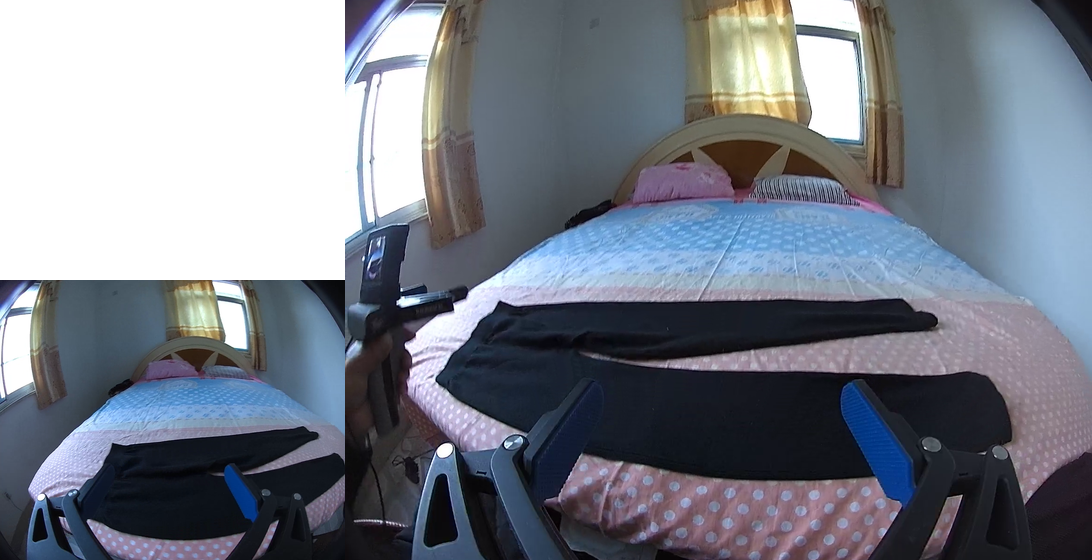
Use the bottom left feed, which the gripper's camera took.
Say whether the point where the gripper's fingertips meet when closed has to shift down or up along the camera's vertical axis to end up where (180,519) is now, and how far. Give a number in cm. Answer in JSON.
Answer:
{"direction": "down", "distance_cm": 12.9}

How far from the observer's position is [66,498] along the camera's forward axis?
0.056m

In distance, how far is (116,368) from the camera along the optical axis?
71.67 inches

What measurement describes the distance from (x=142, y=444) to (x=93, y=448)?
0.183 meters

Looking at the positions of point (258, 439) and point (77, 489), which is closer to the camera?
point (77, 489)

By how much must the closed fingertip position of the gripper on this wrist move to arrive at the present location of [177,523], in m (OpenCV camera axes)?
(0.017, 0.133, 0.054)

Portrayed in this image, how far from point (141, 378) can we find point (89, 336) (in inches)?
42.31

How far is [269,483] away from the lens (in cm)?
21.0

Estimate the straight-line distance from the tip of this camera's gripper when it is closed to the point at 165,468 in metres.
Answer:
0.177

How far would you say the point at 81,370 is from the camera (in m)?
1.296

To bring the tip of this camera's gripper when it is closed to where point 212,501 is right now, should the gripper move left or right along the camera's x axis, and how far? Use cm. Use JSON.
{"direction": "right", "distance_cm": 8.5}

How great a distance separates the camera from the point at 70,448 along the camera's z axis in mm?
408

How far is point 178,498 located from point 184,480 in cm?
4.8

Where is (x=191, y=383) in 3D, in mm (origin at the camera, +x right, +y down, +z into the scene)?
(198, -381, 1102)

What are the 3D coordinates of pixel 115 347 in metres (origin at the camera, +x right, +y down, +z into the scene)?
(-0.823, -1.237, 1.642)

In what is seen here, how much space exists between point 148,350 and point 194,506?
6.427 feet

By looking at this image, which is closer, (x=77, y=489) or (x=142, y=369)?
(x=77, y=489)

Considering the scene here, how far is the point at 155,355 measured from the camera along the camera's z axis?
1.666 meters

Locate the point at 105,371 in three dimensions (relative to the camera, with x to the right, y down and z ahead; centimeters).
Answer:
(-102.8, -91.1, 184.9)

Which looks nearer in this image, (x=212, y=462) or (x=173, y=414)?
(x=212, y=462)

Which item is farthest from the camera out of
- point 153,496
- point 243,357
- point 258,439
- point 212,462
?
point 243,357

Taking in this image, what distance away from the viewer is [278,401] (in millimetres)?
653

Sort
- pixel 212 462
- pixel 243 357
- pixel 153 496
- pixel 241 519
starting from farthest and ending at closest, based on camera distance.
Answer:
1. pixel 243 357
2. pixel 212 462
3. pixel 153 496
4. pixel 241 519

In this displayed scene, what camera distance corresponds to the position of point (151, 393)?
931mm

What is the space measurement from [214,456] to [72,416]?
1.509 metres

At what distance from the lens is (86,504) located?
6.1 centimetres

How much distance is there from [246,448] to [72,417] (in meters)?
1.589
